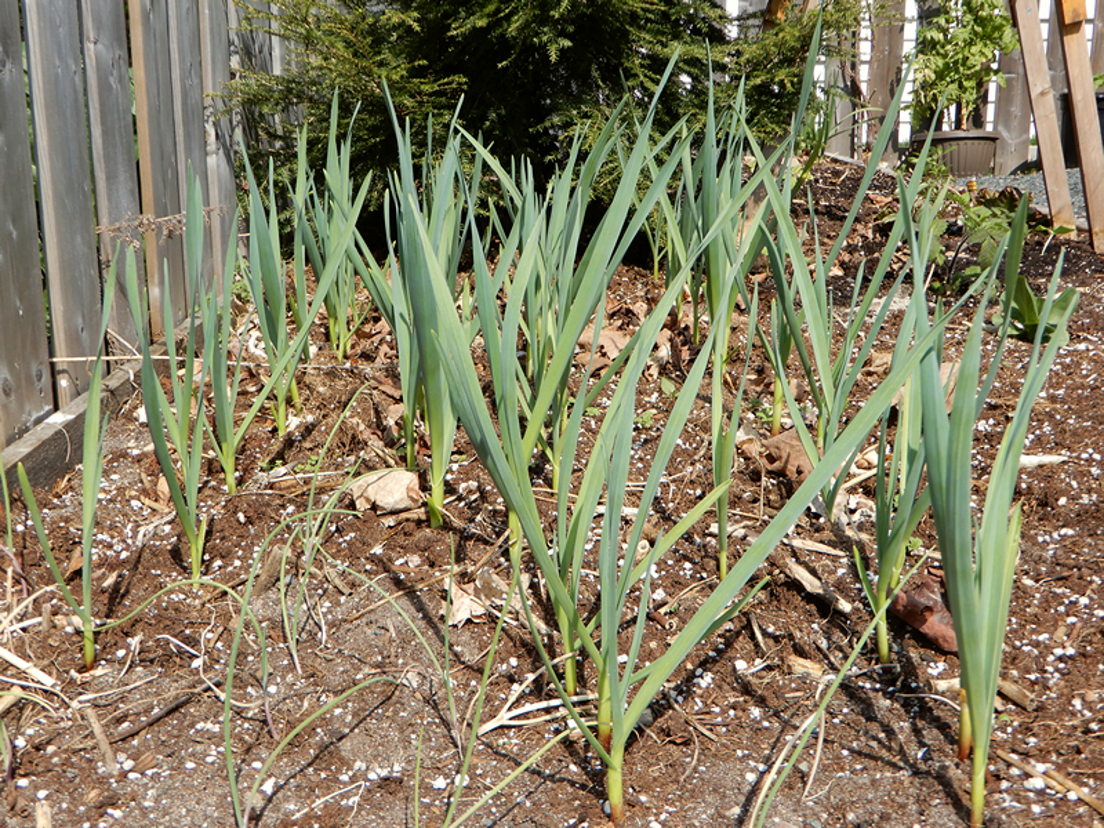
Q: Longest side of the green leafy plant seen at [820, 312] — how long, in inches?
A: 16.0
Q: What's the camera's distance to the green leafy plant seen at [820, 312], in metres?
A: 1.139
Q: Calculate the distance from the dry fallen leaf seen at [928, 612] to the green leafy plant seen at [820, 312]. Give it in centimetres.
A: 29.3
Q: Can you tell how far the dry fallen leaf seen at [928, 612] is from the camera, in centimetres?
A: 108.5
